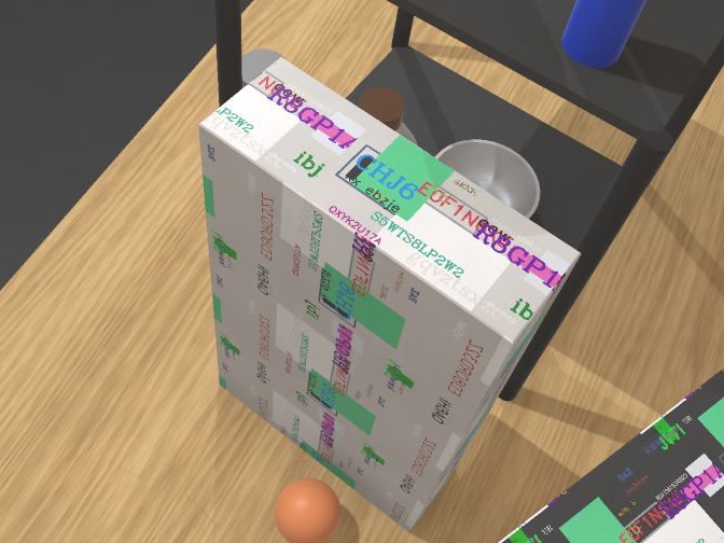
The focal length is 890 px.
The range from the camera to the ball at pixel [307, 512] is 55.2 cm.
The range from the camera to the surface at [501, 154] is 73.5 cm.
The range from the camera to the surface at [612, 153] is 78.7 cm.
